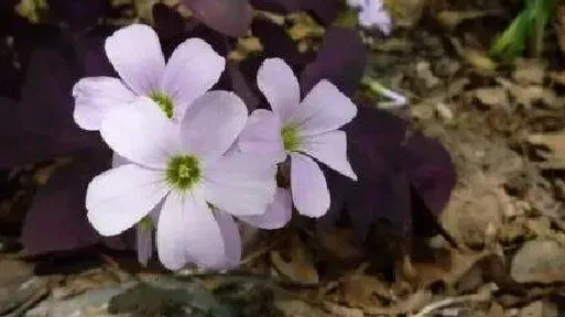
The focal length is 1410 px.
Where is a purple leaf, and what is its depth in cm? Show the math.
Position in the image: (43, 110)
Edges: (17, 165), (73, 45)
Apparent size = √((73 − 17)² + (165 − 45)²) = 132 px
True size ≈ 2.9 cm
Distance from the camera = focal length × true size ÷ apparent size = 1410 × 2.9 ÷ 132 = 31.0 cm
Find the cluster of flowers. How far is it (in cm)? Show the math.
Position in the image: (205, 150)
Edges: (77, 123), (355, 174)
Apparent size = √((355 − 77)² + (174 − 123)²) = 283 px
True size ≈ 5.3 cm
Distance from the camera = focal length × true size ÷ apparent size = 1410 × 5.3 ÷ 283 = 26.4 cm
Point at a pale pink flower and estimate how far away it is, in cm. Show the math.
Position in the image: (181, 179)
Edges: (95, 177), (273, 197)
Apparent size = √((273 − 95)² + (197 − 177)²) = 179 px
True size ≈ 3.3 cm
Distance from the camera = focal length × true size ÷ apparent size = 1410 × 3.3 ÷ 179 = 26.0 cm
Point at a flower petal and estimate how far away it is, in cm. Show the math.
Position in the image: (122, 197)
Edges: (88, 219), (162, 174)
Apparent size = √((162 − 88)² + (219 − 174)²) = 87 px
True size ≈ 1.6 cm
Distance from the camera = focal length × true size ÷ apparent size = 1410 × 1.6 ÷ 87 = 25.9 cm
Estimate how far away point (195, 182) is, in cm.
26.4
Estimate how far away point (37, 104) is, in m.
0.309
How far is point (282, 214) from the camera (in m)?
0.274
